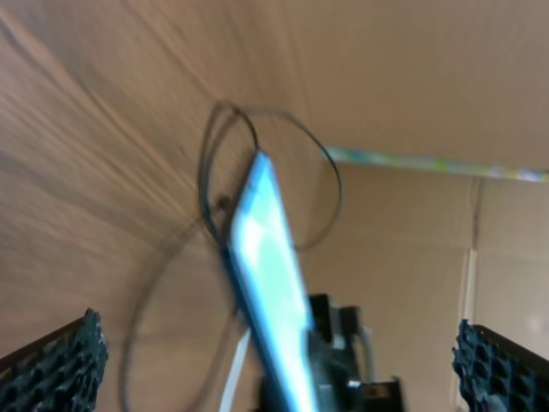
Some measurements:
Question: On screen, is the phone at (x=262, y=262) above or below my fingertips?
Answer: above

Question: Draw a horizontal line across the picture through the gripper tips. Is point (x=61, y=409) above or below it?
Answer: below

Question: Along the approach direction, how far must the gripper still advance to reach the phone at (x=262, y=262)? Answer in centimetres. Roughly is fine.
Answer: 5 centimeters

